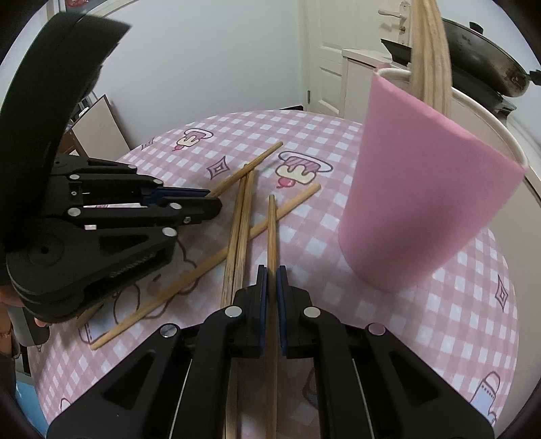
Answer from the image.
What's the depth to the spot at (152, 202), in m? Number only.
0.124
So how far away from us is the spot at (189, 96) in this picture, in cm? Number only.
116.9
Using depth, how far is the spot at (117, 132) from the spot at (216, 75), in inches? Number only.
29.7
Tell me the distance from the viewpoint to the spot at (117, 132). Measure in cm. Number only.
98.5
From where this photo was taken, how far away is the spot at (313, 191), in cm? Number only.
16.5
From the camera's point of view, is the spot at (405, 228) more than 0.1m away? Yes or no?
No.
